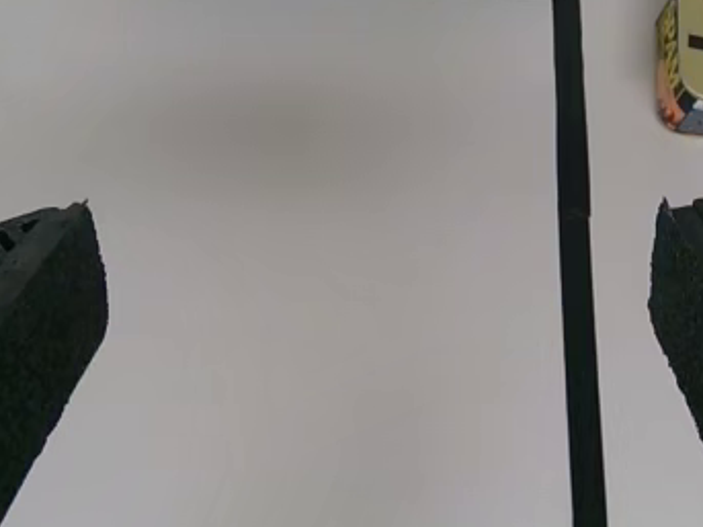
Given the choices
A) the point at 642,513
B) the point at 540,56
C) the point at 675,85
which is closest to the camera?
the point at 642,513

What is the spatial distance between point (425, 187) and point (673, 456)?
200 mm

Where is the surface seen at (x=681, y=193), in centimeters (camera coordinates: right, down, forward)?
(20.0, -4.2, 46.9)

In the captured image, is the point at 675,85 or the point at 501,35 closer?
the point at 675,85

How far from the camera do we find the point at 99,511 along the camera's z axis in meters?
0.421

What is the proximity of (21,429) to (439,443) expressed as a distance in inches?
13.66

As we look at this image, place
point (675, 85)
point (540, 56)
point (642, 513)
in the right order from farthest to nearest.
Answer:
point (540, 56), point (675, 85), point (642, 513)

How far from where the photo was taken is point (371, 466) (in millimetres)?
423

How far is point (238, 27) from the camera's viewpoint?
51.2 cm

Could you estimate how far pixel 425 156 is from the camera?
47.9 cm

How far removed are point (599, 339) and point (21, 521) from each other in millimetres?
306

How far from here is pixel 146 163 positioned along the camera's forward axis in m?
0.482

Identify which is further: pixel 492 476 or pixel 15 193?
pixel 15 193

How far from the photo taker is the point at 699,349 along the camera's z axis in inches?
3.74

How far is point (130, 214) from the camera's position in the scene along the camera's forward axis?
0.471 m

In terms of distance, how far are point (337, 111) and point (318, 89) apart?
0.020 m

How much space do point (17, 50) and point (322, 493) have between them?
0.326 metres

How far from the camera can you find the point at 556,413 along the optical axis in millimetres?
429

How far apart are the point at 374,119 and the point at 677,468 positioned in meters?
0.260

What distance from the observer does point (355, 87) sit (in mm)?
496

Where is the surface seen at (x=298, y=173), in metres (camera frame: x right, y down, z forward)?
(-0.031, -0.054, 0.478)

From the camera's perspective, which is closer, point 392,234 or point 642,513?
point 642,513

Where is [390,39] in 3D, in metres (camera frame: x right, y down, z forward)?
(0.025, -0.144, 0.507)
